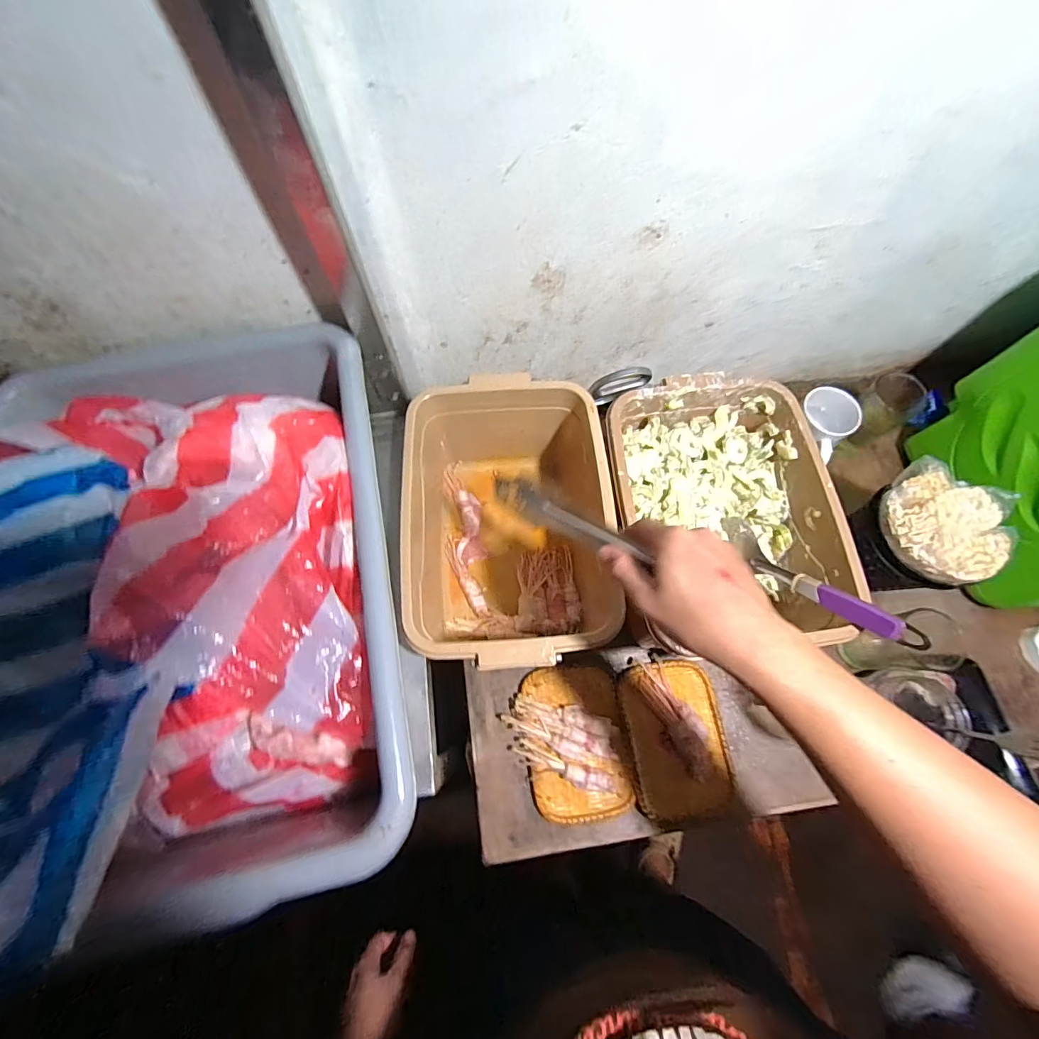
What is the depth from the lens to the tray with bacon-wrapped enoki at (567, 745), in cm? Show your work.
Edge pixels: (547, 666), (585, 823)
Actual size parallel to the image plane: about 21.2 cm
Apparent size = sqrt((585 - 547)^2 + (823 - 666)^2) = 162 px
Focal length: about 450 px
Distance = focal length * actual size / apparent size = 450 * 21.2 / 162 = 58.9 cm
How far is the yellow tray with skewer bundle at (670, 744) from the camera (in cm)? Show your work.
Edge pixels: (659, 662), (690, 823)
Actual size parallel to the image plane: about 21.5 cm
Apparent size = sqrt((690 - 659)^2 + (823 - 662)^2) = 164 px
Distance = focal length * actual size / apparent size = 450 * 21.5 / 164 = 59.0 cm
